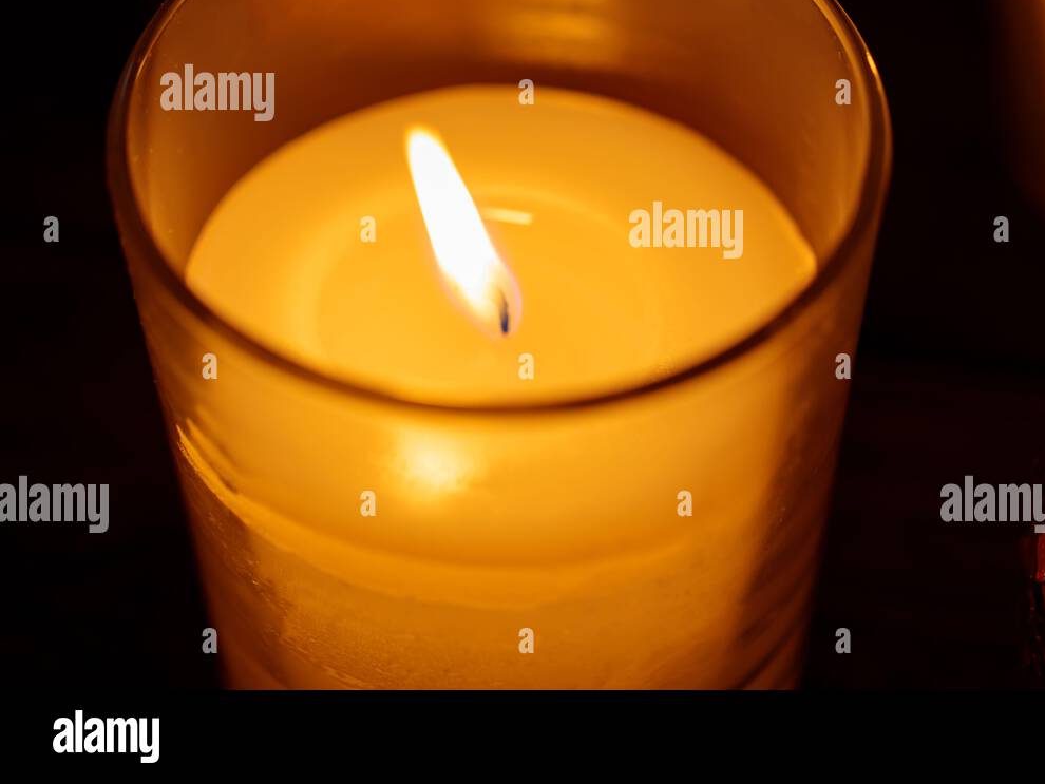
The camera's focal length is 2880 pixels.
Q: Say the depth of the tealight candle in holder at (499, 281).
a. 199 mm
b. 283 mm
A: b. 283 mm
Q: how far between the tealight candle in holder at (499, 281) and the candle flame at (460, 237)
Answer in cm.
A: 0.6 cm
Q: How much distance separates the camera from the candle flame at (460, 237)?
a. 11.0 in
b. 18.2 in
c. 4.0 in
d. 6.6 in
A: a. 11.0 in
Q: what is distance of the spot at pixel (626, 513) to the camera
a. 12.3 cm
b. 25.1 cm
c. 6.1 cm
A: b. 25.1 cm
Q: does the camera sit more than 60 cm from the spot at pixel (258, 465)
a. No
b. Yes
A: a. No
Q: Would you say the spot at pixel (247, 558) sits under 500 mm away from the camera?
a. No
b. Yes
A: b. Yes
